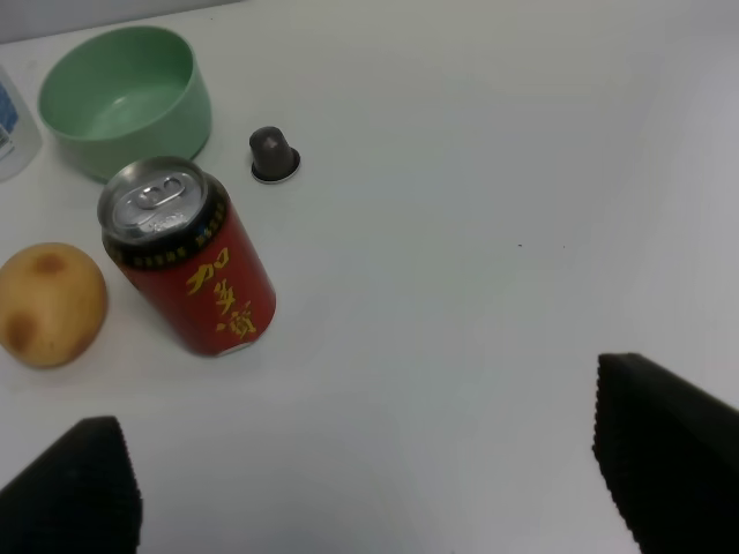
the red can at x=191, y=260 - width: 0.061 meters
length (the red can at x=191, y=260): 0.118 meters
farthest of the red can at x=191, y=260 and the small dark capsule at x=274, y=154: the small dark capsule
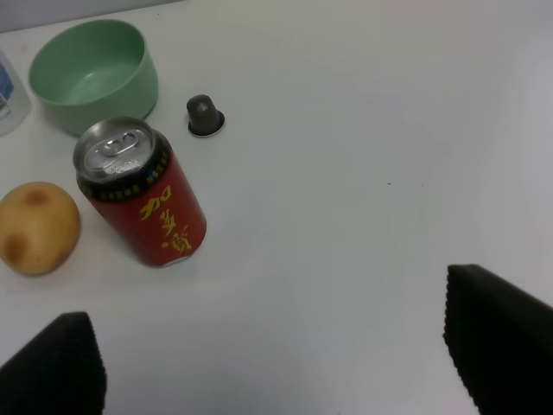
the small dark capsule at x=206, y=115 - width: 0.033 meters
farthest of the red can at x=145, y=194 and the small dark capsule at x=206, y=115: the small dark capsule
